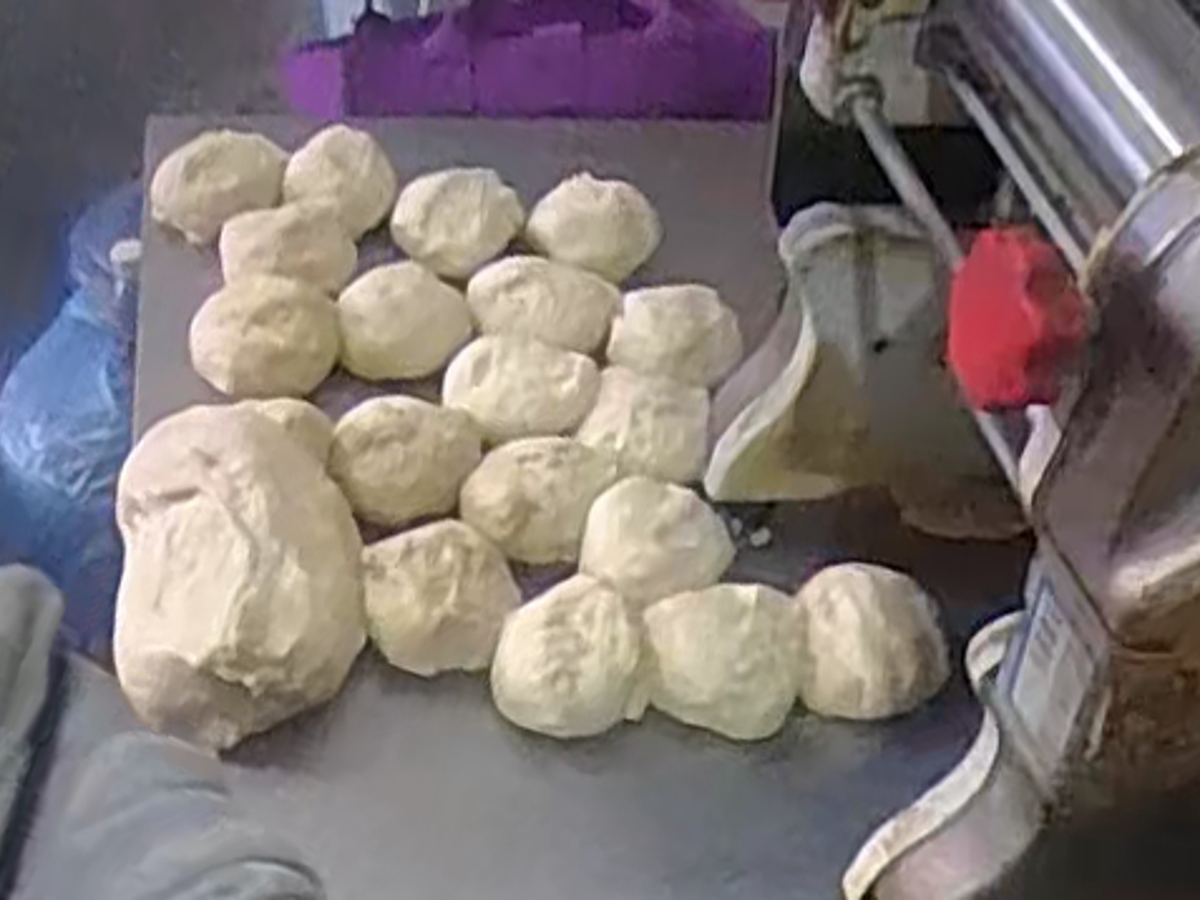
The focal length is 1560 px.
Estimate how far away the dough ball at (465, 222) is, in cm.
87.3
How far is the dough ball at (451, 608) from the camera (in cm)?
68.5
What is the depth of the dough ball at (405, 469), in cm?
72.6
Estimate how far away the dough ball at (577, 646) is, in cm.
66.7
